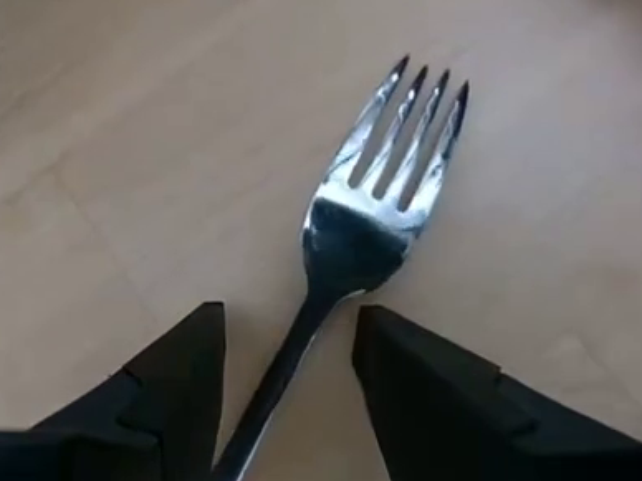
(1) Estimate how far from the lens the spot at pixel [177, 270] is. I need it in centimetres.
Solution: Around 10.4 centimetres.
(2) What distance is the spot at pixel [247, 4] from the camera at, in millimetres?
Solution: Around 112 millimetres.
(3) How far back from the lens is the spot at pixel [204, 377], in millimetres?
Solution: Around 76 millimetres.
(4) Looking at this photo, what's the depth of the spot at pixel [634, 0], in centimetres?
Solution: Around 11.4 centimetres.
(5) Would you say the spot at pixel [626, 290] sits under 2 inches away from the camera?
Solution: Nope.
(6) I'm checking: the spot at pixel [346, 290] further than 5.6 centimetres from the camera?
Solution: Yep.
